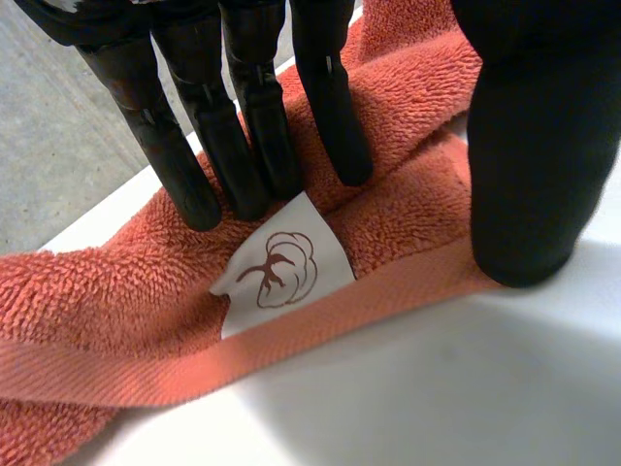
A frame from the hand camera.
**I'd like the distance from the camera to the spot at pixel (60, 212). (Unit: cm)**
Around 54.6 cm.

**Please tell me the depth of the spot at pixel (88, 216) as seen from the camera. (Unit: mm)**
Around 551 mm.

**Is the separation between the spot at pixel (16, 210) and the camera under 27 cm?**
No.

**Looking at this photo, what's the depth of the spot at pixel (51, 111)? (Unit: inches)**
Around 20.6 in.

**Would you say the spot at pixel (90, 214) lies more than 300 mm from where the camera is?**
Yes.

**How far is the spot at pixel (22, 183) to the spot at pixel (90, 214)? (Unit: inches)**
Around 3.6 in.

